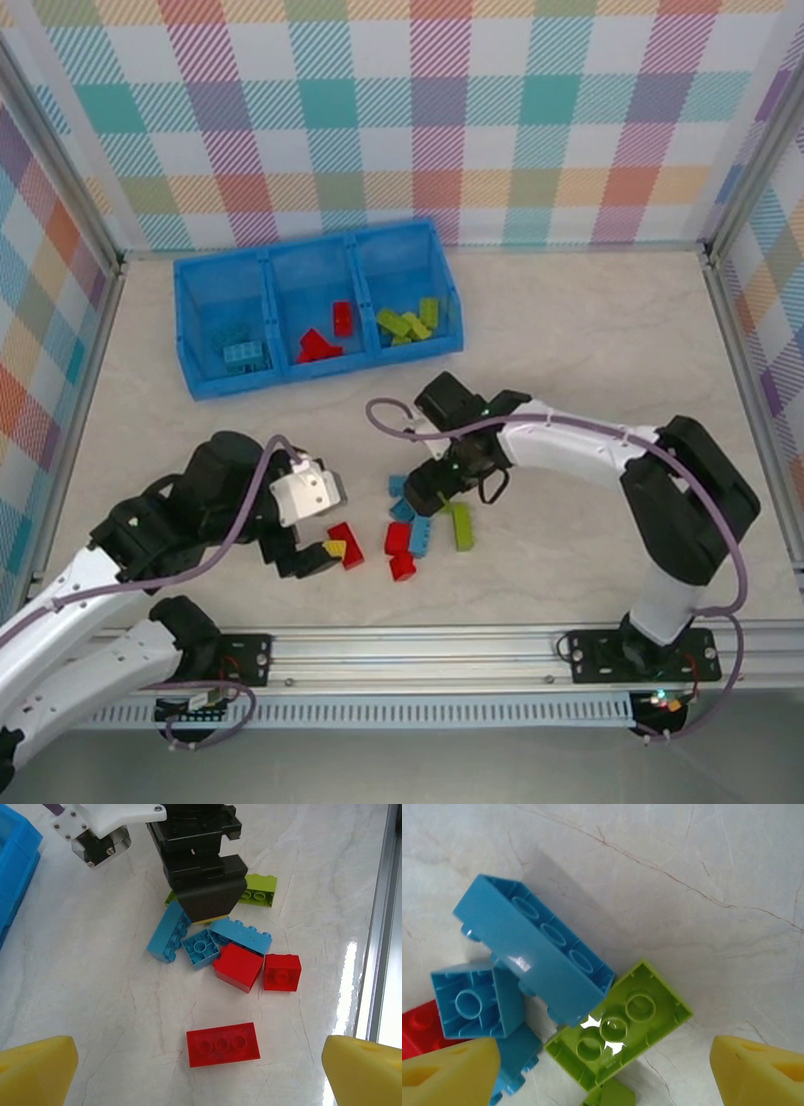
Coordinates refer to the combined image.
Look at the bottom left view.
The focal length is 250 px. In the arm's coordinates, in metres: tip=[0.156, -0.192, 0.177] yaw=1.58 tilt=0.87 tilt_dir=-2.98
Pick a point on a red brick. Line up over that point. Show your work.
Red brick: pixel (223, 1044)
Where the gripper would land: (225, 1055)
Gap right in the image ≈ -0.001 m
Gap up in the image ≈ 0.009 m
Image right, in the arm's axes = (cos(yaw), sin(yaw)) = (cos(1.58), sin(1.58)) = (-0.009, 1.000)
Image up, in the arm's axes = (-sin(yaw), cos(yaw)) = (-1.000, -0.009)
Move = gap right × image right + gap up × image up = -0.001 × (-0.009, 1.000) + 0.009 × (-1.000, -0.009) = (-0.009, -0.001) m
Goal = tip + move = (0.156, -0.192) + (-0.009, -0.001) = (0.147, -0.193) m
Length of the move = √((-0.009)² + (-0.001)²) = 0.009 m
Lined up before the move (within 0.02 m)? 0.009 < 0.02, so yes
